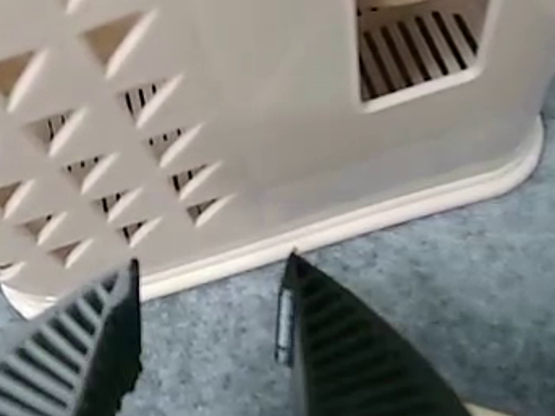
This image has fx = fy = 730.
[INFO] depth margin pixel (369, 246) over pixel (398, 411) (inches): 3.7
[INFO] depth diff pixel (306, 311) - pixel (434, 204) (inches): -2.7
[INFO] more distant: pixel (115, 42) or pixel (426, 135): pixel (426, 135)
